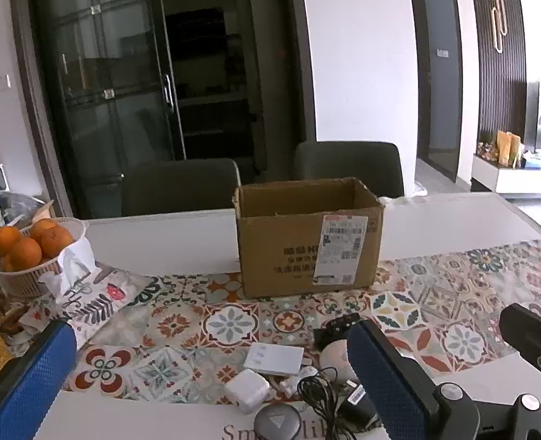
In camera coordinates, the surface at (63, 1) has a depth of 1.3 m.
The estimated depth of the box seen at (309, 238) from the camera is 0.5 m.
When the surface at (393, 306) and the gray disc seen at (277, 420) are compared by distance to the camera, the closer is the gray disc seen at (277, 420).
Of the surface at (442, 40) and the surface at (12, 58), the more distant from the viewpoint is the surface at (442, 40).
